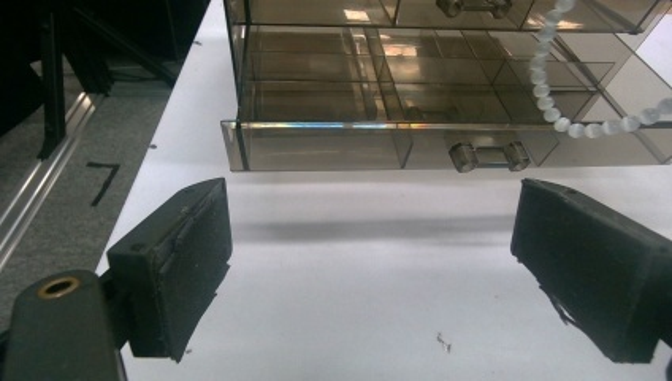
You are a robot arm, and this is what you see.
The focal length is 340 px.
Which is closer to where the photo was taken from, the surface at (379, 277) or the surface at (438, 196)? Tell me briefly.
The nearer one is the surface at (379, 277).
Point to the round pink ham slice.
The camera can't see the round pink ham slice from here.
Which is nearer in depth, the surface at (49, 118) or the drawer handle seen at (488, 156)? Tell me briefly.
The closer one is the drawer handle seen at (488, 156).
